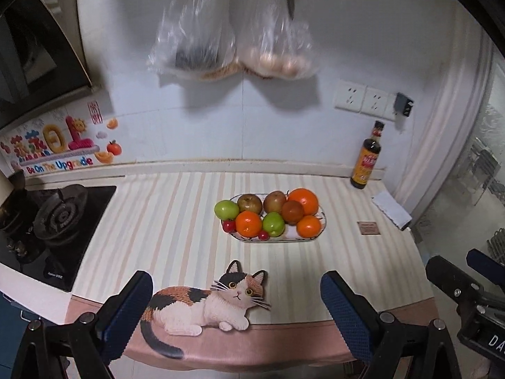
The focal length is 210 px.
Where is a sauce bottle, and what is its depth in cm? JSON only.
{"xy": [370, 150], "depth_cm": 54.9}
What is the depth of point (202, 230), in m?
0.553
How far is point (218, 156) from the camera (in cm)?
68.0
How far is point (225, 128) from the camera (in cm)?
60.2
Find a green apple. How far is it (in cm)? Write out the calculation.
Pixel: (273, 223)
Endpoints: (265, 216), (282, 232)
Span in the image = √((282 - 265)² + (232 - 216)²) = 23 px
Physical span ≈ 5.7 cm
Distance from the camera = focal length · physical span / span in the image = 210 · 5.7 / 23 = 52.0 cm
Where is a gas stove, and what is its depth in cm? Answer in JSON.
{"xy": [64, 221], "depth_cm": 54.0}
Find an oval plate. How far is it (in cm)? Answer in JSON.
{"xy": [289, 235], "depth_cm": 52.5}
